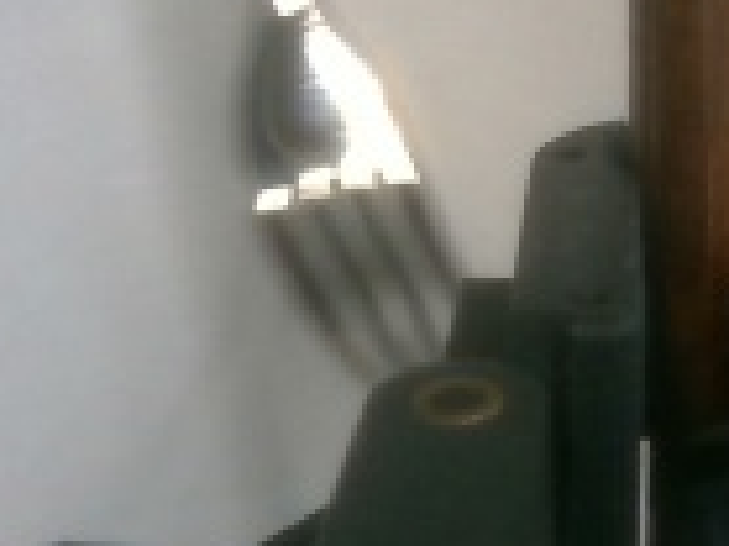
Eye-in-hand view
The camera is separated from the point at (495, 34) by 182 millimeters.
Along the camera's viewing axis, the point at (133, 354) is 158 millimeters out.
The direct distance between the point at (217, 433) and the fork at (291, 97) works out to 49 millimeters.
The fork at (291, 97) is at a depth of 172 millimeters.
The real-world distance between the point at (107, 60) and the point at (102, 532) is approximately 63 millimeters.
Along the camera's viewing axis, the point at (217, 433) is 157 millimeters out.
